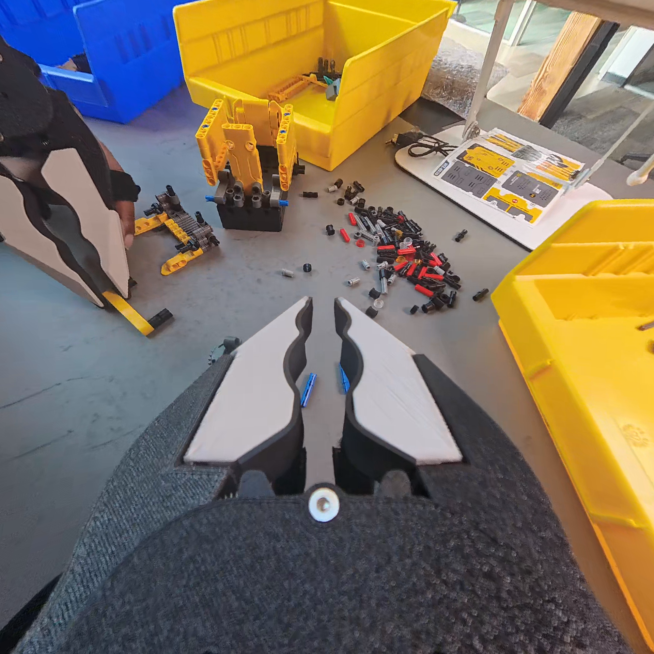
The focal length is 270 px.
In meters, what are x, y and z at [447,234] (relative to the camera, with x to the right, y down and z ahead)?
(0.123, -0.095, 0.280)

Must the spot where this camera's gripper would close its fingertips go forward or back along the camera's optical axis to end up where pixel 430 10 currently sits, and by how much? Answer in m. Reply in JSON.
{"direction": "forward", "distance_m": 0.216}

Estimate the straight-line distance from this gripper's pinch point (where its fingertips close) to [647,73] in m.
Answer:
4.325

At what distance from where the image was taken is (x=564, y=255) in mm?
170

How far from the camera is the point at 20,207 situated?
6.91 inches

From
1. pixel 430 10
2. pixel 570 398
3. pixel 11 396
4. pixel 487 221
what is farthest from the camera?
pixel 430 10

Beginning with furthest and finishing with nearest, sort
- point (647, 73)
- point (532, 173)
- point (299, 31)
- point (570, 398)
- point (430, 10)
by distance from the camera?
point (647, 73)
point (299, 31)
point (430, 10)
point (532, 173)
point (570, 398)

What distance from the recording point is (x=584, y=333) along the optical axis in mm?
221

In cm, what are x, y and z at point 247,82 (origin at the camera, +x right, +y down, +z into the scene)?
(-11.1, -33.8, 38.0)

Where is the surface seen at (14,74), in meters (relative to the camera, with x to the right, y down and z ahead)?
(-0.185, -0.149, 0.162)

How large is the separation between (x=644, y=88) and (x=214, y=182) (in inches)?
160.09

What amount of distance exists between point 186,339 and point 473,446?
0.651 ft

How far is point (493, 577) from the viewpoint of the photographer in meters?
0.043

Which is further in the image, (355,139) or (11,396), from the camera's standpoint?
(355,139)

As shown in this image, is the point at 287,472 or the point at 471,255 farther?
the point at 471,255

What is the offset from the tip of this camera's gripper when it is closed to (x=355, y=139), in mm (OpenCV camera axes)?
(34, -210, 175)

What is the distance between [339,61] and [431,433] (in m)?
0.621

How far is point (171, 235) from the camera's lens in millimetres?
260

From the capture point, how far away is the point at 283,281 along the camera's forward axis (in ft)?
0.780

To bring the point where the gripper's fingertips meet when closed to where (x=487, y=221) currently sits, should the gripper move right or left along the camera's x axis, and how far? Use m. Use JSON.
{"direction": "right", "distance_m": 0.168}

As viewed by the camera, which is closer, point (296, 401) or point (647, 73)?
point (296, 401)

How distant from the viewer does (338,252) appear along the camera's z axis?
0.850ft

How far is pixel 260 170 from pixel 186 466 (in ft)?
0.790

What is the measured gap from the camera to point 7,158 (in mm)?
178

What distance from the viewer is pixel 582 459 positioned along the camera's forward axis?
0.140m

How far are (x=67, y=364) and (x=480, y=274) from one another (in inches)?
13.26

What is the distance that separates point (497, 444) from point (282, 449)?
0.173 ft
